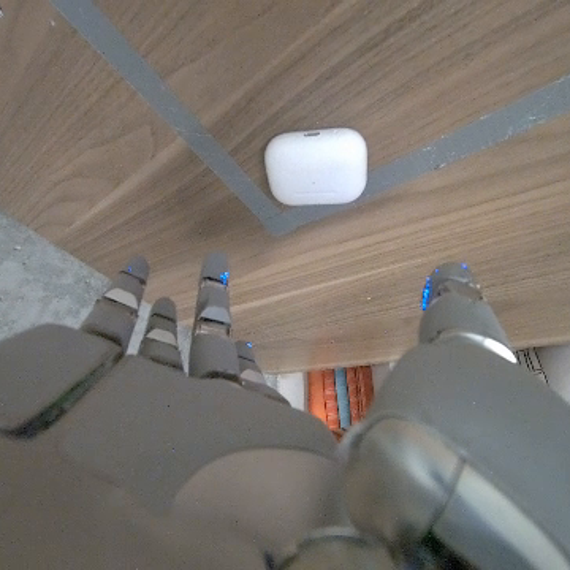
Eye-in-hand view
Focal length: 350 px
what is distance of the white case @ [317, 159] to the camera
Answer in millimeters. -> about 198 millimeters
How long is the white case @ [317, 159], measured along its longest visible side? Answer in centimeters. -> about 5.7 centimeters
